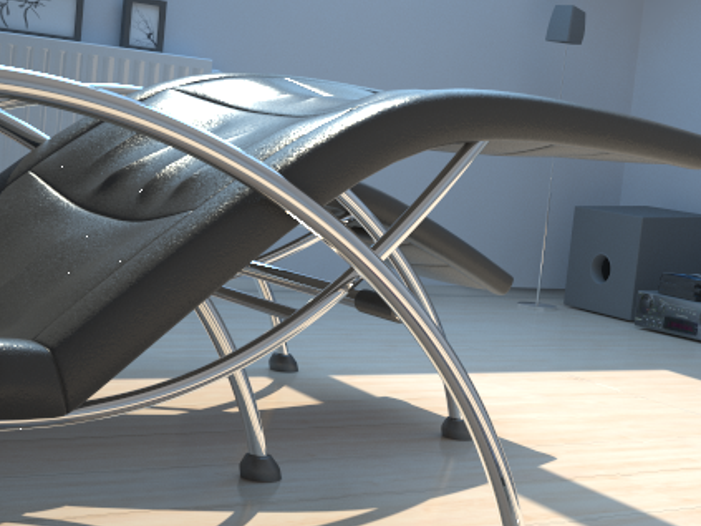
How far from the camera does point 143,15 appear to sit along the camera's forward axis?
4.99m

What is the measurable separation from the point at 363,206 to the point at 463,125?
3.45 ft

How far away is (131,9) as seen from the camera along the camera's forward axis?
496 cm

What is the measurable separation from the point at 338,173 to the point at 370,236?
1.21 meters

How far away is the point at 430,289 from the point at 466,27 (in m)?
1.03

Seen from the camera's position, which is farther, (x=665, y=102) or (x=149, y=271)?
(x=665, y=102)

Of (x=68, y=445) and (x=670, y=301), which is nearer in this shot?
(x=68, y=445)

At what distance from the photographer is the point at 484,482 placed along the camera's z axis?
2.79 meters

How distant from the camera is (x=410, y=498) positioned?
261 centimetres

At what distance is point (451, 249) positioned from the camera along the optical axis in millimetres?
3164

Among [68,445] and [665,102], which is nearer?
[68,445]

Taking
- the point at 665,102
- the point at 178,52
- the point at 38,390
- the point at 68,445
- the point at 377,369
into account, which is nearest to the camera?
the point at 38,390

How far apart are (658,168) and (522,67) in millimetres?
739

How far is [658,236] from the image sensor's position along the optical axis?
5.57 m

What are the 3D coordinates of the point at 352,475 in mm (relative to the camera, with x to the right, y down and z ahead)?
(4, 395, 2749)

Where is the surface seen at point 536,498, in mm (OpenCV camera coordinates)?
(342, 435, 2690)

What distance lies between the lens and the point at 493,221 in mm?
5935

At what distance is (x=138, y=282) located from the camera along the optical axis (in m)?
1.71

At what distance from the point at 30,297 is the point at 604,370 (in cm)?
267

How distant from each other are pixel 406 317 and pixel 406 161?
12.6 feet

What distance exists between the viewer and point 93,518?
2.33m

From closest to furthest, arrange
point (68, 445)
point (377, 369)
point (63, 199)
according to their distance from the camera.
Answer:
point (63, 199), point (68, 445), point (377, 369)

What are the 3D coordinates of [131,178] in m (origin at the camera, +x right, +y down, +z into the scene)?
(-0.30, -0.12, 2.08)
